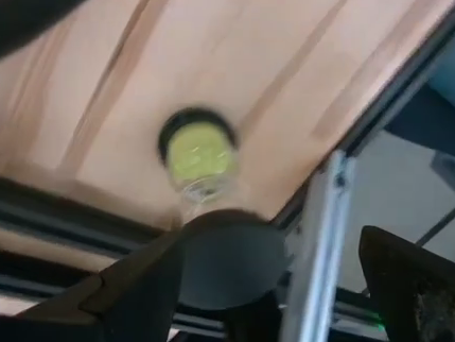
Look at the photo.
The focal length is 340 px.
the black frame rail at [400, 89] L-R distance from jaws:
8.5cm right
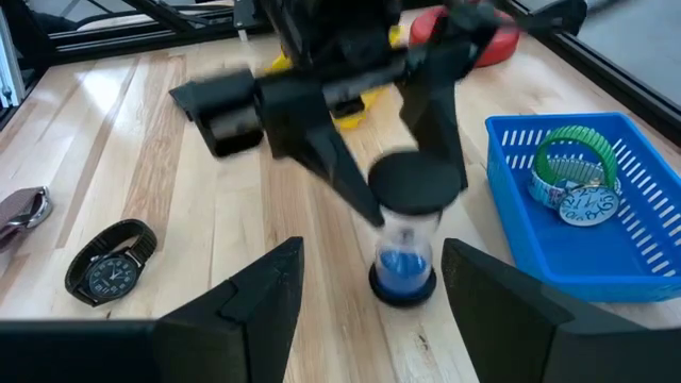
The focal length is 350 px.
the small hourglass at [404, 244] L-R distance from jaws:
2.4cm right
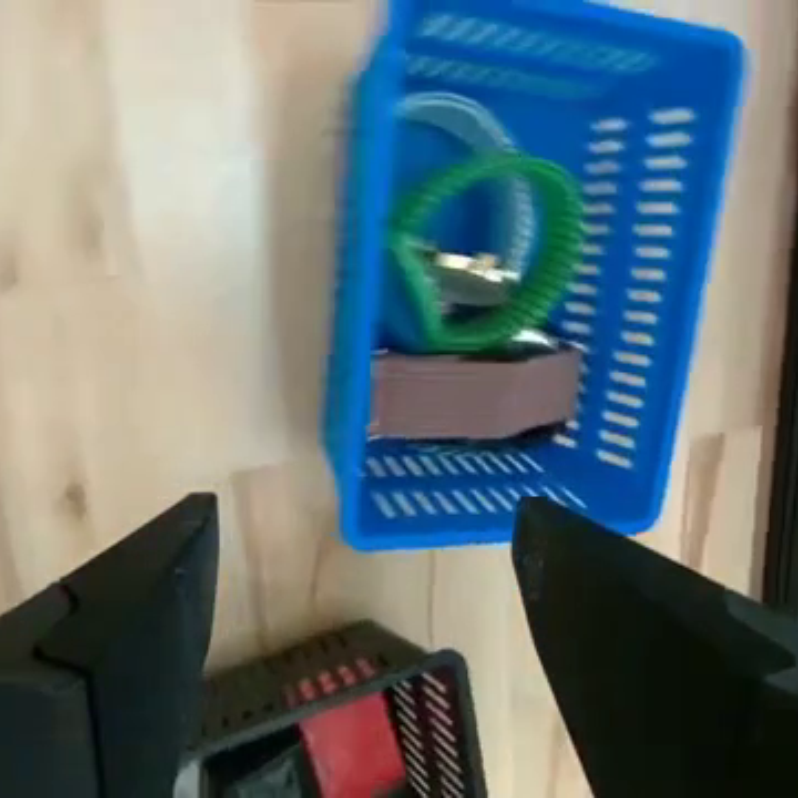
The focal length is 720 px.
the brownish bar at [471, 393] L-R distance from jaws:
3.7cm right
